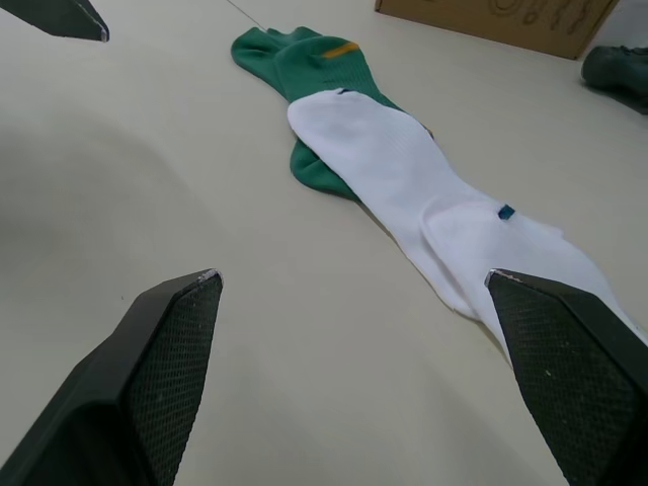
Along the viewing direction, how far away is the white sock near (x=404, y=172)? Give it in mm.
256 mm
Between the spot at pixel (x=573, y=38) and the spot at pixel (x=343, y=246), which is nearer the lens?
the spot at pixel (x=343, y=246)
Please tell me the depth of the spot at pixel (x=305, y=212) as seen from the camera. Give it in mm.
231 mm
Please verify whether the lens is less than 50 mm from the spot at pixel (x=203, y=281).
no
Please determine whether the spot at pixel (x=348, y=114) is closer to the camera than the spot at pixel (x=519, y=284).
no
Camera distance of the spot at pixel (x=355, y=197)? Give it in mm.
246 mm
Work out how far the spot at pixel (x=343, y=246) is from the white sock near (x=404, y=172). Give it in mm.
73 mm
